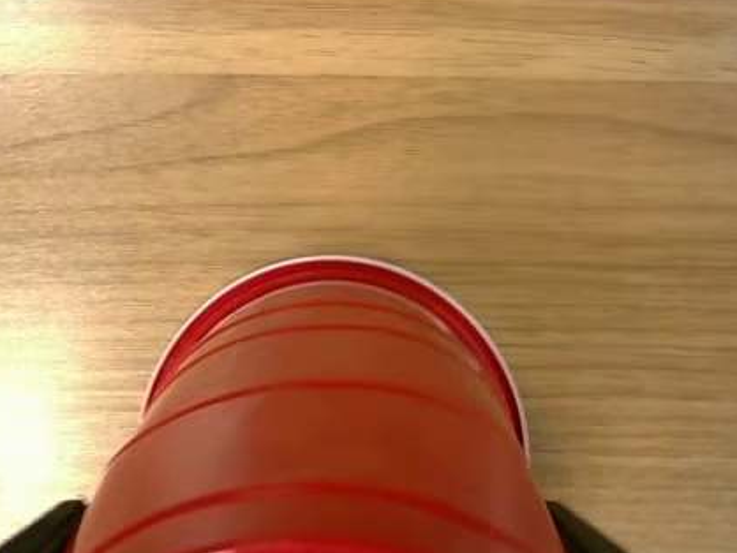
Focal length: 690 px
Prompt: From the camera, how far is the surface at x=700, y=83? I need it in millimetres. No need to be exact. Just the number.
Response: 165

Prompt: The surface at x=207, y=176 is how far from the camera? I need it in millimetres. No need to be exact. Just the number.
Response: 161

Prompt: Estimate how far the surface at x=700, y=83 lies from the surface at x=674, y=428 in the physical scene. I need it in millimetres. No need to be exact. Just the number.
Response: 82

Prompt: Give me the range from the camera to the surface at x=178, y=140. I need it in millimetres. No need to be exact. Just the number.
Response: 160

Prompt: Let me know the depth of the surface at x=616, y=233. I need it in millimetres. No need to be exact. Just the number.
Response: 167

